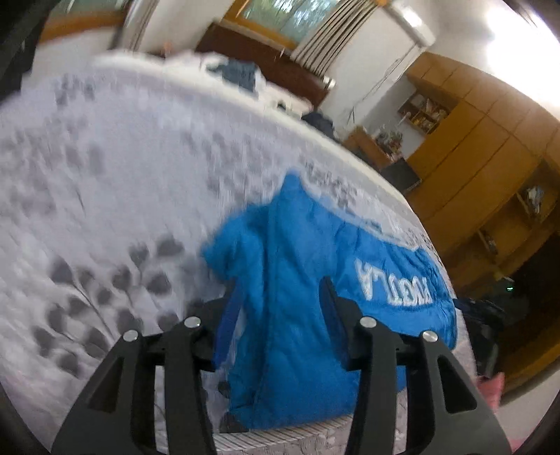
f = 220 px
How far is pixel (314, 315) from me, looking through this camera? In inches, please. about 5.0 in
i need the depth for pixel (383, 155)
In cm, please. about 228.9 cm
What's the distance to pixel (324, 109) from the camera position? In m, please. about 2.642 m
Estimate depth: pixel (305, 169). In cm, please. about 44.0 cm
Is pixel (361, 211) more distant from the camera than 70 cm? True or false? false
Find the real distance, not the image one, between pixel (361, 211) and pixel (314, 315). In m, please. about 0.399 m
